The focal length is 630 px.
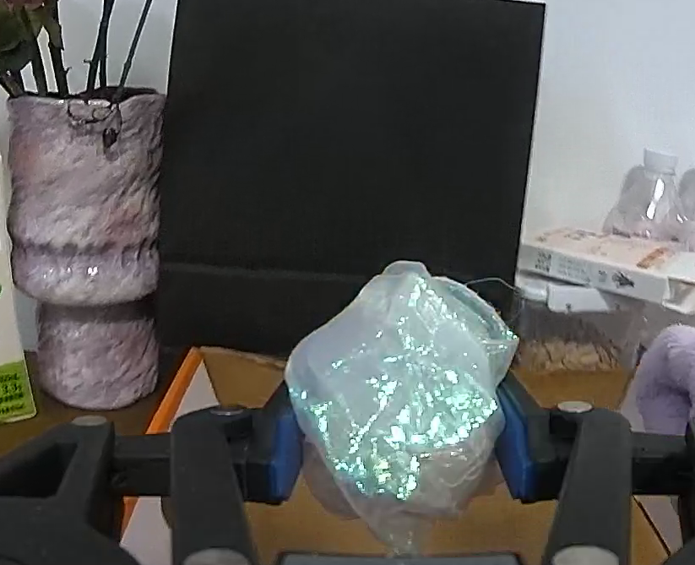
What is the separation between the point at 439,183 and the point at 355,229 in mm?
65

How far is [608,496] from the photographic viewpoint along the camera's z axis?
7.4 centimetres

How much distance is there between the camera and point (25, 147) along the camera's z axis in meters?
0.389

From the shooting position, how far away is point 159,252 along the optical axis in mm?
431

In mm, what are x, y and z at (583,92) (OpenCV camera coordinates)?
(207, -166, 509)

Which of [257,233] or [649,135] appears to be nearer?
[257,233]

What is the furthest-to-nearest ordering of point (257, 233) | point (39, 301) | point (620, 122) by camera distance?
point (620, 122)
point (39, 301)
point (257, 233)

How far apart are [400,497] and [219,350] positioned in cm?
33.5

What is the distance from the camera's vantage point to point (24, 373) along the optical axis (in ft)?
1.413

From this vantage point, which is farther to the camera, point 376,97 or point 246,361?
point 246,361

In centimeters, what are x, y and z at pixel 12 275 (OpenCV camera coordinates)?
(-24.2, 0.0, 40.8)

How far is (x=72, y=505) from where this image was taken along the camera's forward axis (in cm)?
7.5

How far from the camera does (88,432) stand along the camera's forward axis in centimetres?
9.6

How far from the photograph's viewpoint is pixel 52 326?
45.0cm

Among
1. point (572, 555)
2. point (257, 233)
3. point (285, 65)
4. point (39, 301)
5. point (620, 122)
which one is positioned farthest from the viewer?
point (620, 122)

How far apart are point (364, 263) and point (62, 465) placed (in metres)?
0.351

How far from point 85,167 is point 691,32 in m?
0.529

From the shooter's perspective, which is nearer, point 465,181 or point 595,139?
point 465,181

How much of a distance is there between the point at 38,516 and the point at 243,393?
38.0cm

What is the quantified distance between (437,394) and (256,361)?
32.6cm

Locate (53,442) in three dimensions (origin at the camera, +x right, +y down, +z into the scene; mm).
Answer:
(-48, 27, 93)

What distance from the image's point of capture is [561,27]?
0.490 meters

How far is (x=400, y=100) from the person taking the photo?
401mm
